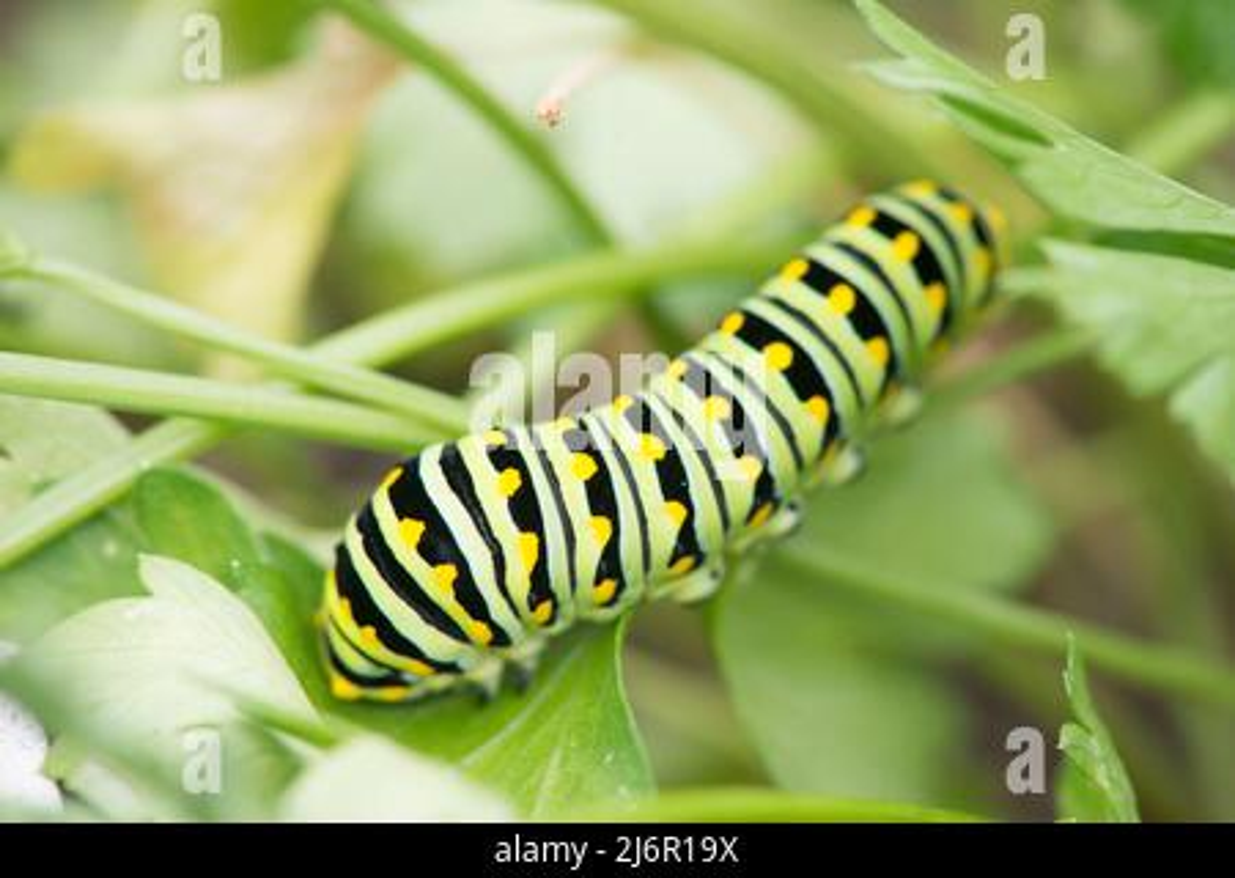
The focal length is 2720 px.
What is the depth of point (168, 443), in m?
0.137
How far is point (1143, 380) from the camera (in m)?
0.123
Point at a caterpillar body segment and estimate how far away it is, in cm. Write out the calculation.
Location: (657, 462)
Edges: (327, 665), (997, 242)
Span in pixels = sqrt((997 - 327)^2 + (665 - 242)^2) = 792 px
Actual span: about 4.0 cm
Distance from the camera = focal length * actual span / span in pixels = 2720 * 4.0 / 792 = 13.7 cm
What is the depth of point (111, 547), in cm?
13.4
